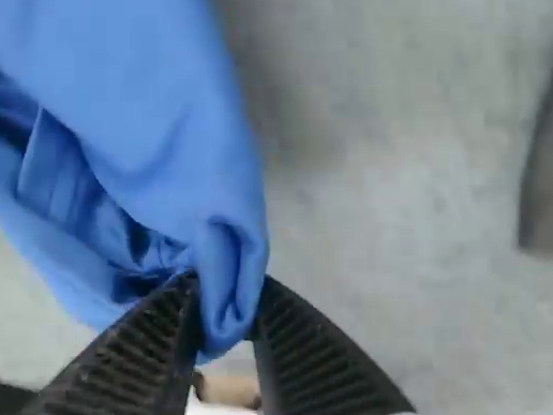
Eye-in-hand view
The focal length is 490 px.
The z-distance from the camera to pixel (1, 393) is 0.275 meters.
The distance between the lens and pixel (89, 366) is 0.090 meters.
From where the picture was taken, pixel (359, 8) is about 0.180 meters away.
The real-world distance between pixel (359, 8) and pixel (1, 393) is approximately 0.278 meters.
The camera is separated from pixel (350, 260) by 0.231 meters.
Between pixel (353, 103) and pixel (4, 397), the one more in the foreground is pixel (353, 103).
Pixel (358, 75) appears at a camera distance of 0.191 meters.
